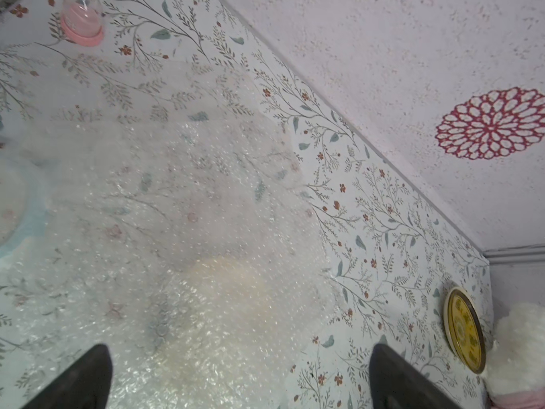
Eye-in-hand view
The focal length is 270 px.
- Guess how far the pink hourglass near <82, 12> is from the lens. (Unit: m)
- Roughly 0.288m
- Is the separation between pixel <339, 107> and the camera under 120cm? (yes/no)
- Yes
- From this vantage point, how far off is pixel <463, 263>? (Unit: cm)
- Roughly 71.5cm
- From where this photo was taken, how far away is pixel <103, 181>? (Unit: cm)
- Roughly 26.8cm
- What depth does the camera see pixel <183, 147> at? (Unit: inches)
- Roughly 13.1in
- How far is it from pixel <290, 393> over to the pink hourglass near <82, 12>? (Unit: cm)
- Roughly 49.9cm
